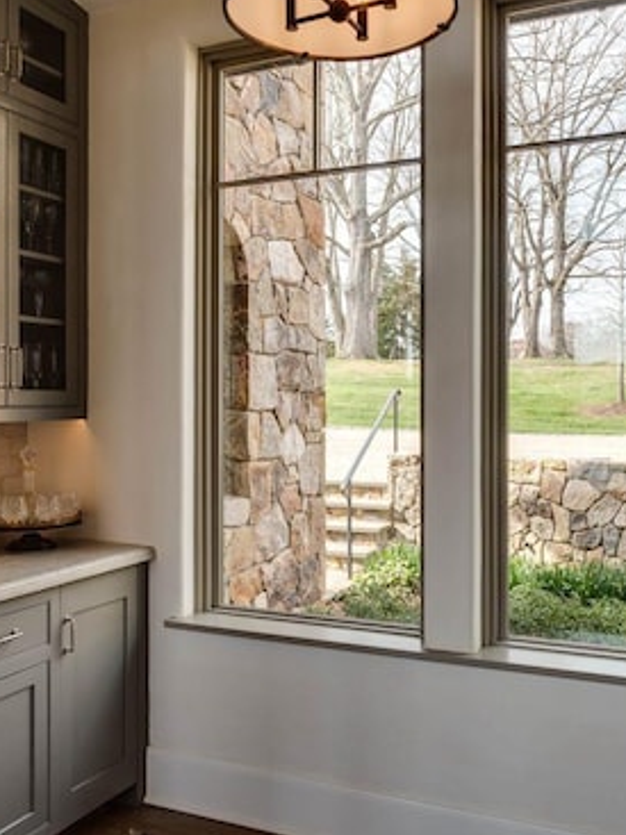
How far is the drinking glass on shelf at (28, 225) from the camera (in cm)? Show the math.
Edge pixels: (30, 195), (29, 249)
Real size ≈ 19.4 cm
Apparent size = √((30 − 29)² + (249 − 195)²) = 54 px
Focal length ≈ 860 px
Depth = focal length × real size / apparent size = 860 × 19.4 / 54 = 309.0 cm
